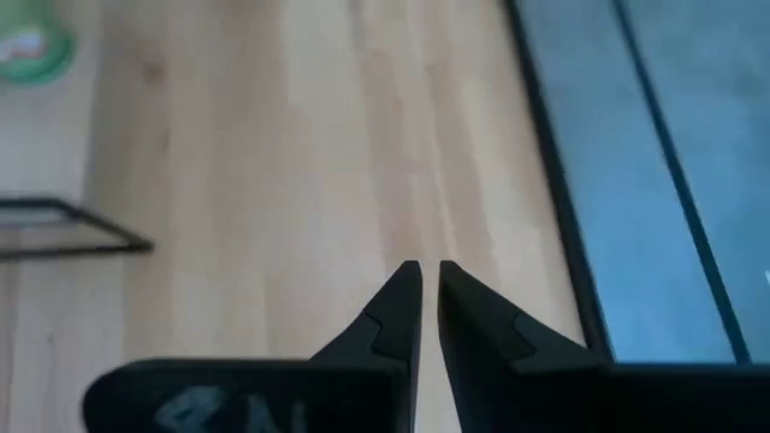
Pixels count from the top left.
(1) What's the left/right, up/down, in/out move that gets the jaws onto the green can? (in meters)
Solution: left by 0.259; up by 0.076; forward by 0.207
